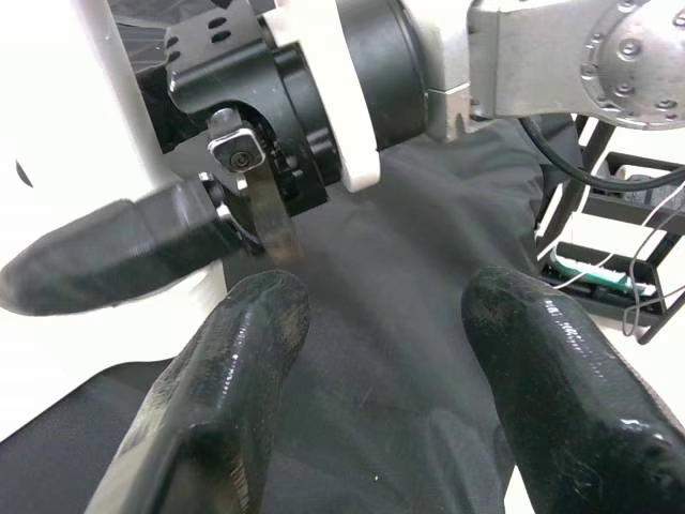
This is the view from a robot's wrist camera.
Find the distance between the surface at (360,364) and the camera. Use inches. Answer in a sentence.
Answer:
Its depth is about 7.5 inches.
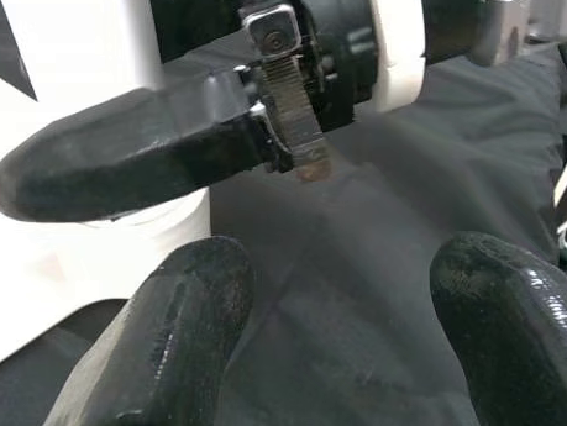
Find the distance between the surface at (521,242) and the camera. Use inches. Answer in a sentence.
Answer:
Its depth is about 9.1 inches.
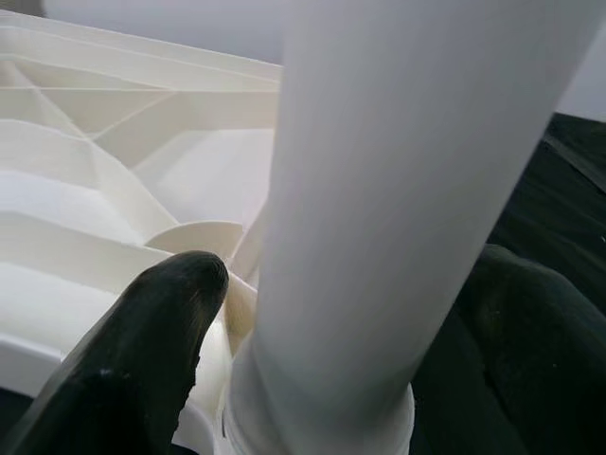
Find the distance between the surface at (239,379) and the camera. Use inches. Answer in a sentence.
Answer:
Its depth is about 3.5 inches.
